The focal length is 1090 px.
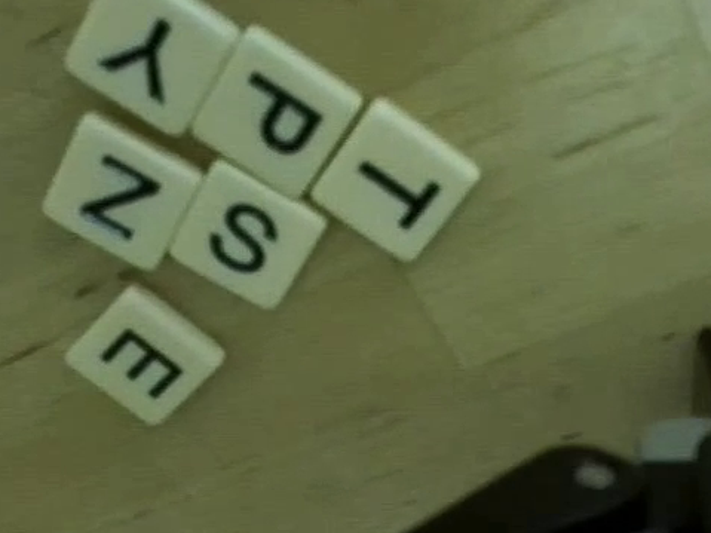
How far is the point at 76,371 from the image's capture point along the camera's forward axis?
193 mm

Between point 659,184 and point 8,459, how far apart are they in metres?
0.123

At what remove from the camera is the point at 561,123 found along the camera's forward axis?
0.156 meters

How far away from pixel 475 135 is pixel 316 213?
0.089 feet

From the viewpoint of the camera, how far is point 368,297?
0.175 metres

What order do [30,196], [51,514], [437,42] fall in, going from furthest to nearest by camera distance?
[51,514] > [30,196] > [437,42]

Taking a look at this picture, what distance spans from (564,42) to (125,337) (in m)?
0.084

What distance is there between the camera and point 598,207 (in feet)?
0.527

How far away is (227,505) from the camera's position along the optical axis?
0.200 meters

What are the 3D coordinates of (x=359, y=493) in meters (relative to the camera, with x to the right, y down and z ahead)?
(0.001, 0.040, 0.193)

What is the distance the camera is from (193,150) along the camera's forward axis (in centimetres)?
16.8

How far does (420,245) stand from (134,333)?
4.9cm

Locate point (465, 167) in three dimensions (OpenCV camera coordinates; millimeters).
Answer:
(16, -14, 158)

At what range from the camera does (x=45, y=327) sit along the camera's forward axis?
0.189m

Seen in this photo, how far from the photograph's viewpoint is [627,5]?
0.481 feet

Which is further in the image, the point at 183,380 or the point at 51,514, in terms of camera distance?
the point at 51,514

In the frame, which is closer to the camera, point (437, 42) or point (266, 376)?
point (437, 42)

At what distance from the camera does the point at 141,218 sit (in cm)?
17.1

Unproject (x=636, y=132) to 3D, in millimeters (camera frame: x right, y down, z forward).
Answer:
(41, -20, 154)

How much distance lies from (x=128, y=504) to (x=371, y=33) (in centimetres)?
9.9

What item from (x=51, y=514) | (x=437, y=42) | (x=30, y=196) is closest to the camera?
(x=437, y=42)

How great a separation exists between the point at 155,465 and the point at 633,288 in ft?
0.294
